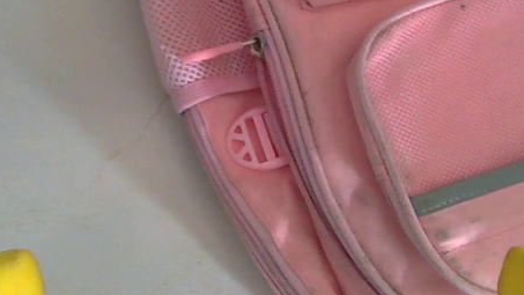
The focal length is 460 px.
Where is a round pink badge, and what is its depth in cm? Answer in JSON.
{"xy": [256, 139], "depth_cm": 23.2}
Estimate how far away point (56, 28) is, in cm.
24.9
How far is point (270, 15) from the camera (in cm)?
22.7
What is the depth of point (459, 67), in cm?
21.8
